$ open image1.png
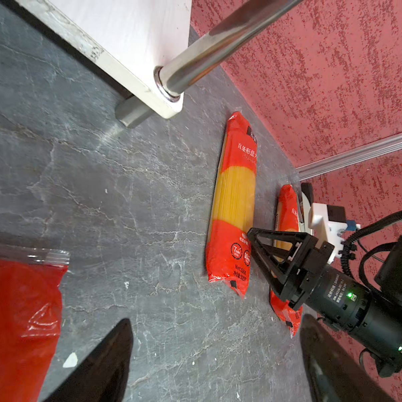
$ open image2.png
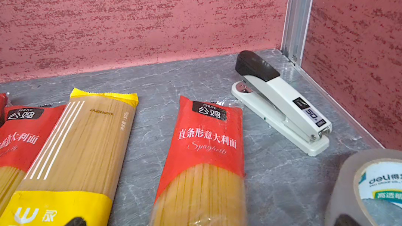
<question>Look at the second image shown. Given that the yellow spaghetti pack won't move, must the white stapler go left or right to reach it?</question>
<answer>left</answer>
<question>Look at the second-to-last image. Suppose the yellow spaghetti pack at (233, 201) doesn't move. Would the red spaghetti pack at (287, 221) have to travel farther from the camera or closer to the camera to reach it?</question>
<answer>closer</answer>
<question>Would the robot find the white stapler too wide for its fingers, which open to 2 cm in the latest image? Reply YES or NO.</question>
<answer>YES</answer>
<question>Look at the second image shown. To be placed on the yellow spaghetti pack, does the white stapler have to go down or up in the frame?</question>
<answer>down</answer>
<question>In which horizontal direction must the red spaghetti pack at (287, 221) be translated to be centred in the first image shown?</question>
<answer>left</answer>
